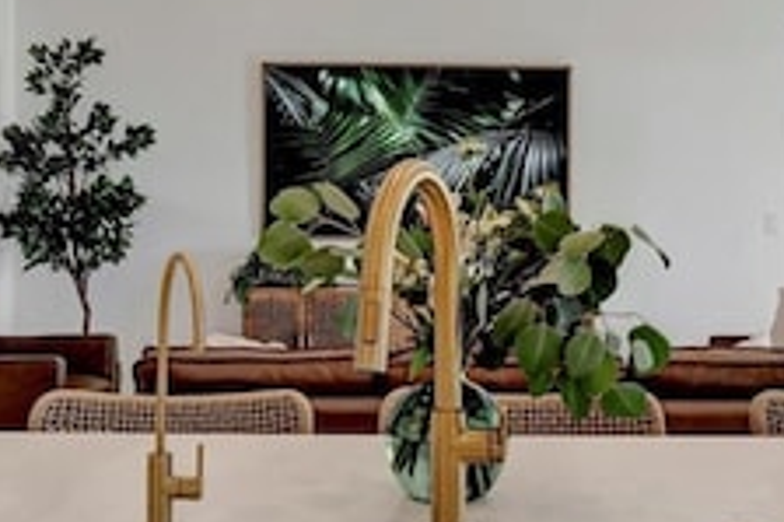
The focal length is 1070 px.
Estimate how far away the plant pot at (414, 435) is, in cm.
115.0
